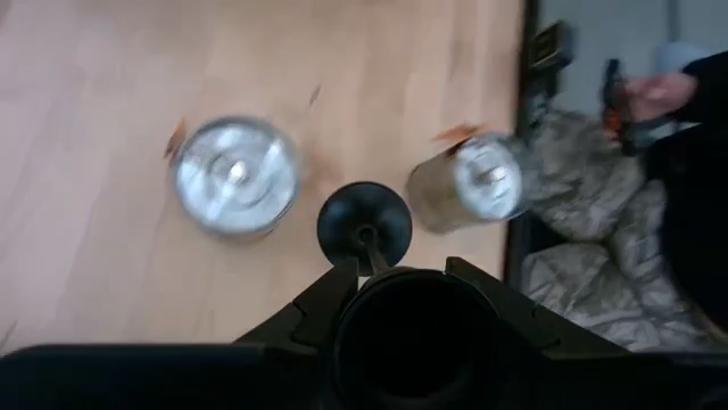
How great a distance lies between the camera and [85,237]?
27.1cm

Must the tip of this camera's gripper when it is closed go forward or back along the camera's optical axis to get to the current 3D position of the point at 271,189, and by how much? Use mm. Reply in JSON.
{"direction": "forward", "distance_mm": 130}

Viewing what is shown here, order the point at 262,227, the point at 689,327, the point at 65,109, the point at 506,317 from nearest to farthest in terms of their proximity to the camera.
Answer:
the point at 506,317 < the point at 262,227 < the point at 65,109 < the point at 689,327

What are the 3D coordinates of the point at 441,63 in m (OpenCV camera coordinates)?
(0.085, -0.165, 0.416)

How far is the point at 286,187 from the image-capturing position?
243mm

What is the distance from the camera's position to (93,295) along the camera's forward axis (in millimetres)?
267

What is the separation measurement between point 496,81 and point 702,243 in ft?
1.608

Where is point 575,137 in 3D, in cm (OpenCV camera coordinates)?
(39.7, -13.8, 70.0)

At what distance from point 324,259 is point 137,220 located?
153mm

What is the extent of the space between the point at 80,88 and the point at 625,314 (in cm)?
87.2

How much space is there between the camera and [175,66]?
1.024 ft

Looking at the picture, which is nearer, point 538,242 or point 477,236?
point 477,236

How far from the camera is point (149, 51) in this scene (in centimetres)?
30.7

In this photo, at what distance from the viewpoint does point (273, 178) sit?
241 mm

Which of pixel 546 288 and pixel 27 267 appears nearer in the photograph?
pixel 27 267

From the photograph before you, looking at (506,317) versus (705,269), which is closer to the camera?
(506,317)

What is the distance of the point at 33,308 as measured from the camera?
254 millimetres

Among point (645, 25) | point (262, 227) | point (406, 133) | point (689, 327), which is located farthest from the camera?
point (645, 25)

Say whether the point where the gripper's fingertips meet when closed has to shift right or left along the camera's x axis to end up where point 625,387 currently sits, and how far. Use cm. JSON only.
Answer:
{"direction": "right", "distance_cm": 1.8}

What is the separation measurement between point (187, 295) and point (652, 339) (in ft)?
2.647

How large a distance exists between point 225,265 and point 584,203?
71.0cm

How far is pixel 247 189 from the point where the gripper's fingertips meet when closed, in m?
0.155

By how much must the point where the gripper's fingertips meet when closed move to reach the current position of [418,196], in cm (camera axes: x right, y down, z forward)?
(3.9, -3.1, 24.8)

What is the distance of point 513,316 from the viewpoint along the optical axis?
6.9 centimetres

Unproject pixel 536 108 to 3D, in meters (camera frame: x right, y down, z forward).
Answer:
(0.207, -0.123, 0.449)

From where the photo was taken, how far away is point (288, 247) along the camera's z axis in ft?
1.061

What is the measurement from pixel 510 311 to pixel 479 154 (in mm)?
245
